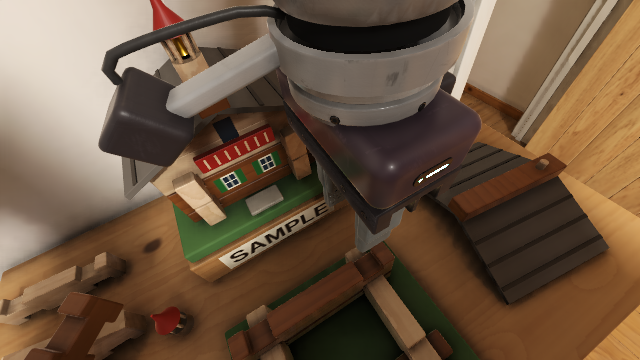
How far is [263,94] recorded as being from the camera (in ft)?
0.74

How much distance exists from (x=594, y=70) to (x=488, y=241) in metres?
1.21

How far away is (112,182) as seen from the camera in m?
0.36

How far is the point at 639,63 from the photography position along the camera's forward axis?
33.67 inches

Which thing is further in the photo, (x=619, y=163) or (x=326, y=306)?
(x=619, y=163)

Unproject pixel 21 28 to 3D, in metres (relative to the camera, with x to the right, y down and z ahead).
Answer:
(-0.264, -0.134, 0.224)

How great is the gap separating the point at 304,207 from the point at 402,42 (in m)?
0.25

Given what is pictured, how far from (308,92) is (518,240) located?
11.85 inches

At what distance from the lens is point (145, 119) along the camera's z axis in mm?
81

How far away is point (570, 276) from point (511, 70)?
1545mm

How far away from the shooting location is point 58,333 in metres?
0.18

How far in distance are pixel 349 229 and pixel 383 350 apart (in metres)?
0.14

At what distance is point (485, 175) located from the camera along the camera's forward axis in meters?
0.32

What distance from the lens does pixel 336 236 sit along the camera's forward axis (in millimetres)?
329

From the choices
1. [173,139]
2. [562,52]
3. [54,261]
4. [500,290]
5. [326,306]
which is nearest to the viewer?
[173,139]

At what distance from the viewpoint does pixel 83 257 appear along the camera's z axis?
35.7cm

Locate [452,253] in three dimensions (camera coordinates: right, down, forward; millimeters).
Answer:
(156, 86, 298)

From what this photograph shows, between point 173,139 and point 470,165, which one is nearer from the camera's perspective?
point 173,139

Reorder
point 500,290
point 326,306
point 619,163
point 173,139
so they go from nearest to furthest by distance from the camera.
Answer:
point 173,139, point 326,306, point 500,290, point 619,163

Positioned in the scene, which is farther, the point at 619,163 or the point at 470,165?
the point at 619,163

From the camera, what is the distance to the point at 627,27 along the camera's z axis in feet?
2.77

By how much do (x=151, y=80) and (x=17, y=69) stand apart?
28.1cm

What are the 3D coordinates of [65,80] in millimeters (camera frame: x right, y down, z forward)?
(-262, -103, 261)
